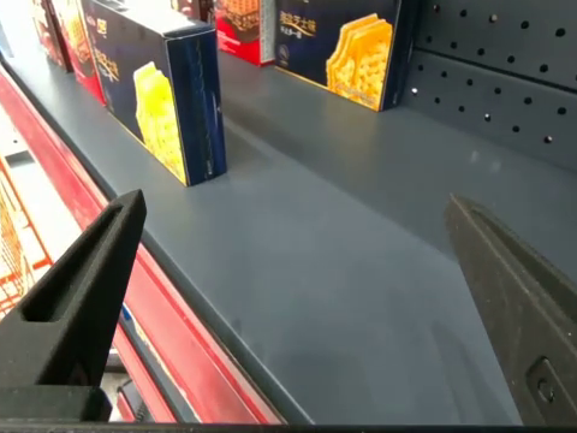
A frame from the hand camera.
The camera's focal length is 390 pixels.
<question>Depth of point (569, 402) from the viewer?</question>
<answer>About 75 millimetres.</answer>
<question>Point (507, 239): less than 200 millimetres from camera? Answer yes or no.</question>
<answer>Yes.</answer>
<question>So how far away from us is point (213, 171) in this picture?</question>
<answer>About 344 millimetres.</answer>
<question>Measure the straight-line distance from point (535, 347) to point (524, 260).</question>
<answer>About 21 millimetres.</answer>
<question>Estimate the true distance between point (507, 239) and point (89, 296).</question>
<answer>About 101 millimetres.</answer>
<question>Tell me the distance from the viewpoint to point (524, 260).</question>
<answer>About 96 millimetres.</answer>
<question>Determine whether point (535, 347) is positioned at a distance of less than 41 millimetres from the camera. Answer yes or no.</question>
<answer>No.</answer>
